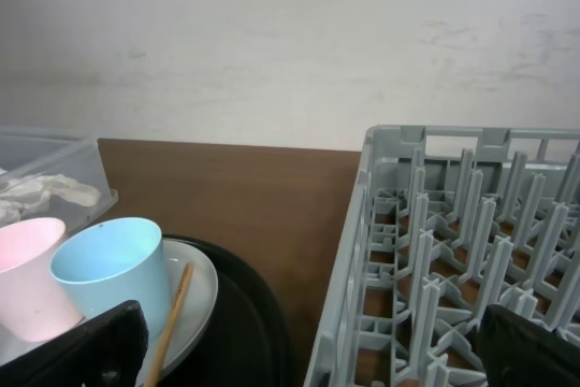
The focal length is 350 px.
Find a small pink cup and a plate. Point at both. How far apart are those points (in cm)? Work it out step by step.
Small pink cup: at (16, 290), depth: about 24.7 cm
Plate: at (2, 347), depth: about 27.7 cm
Gap across the image: about 6.5 cm
Depth gap = 27.7 - 24.7 = 3.0 cm
Straight-line distance = sqrt(gap across the image^2 + depth gap^2) = sqrt(6.5^2 + 3.0^2) = 7.2 cm
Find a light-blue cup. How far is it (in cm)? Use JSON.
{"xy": [118, 281], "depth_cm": 23.0}
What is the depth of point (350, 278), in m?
0.219
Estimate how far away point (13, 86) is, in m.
0.763
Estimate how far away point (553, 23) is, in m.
0.466
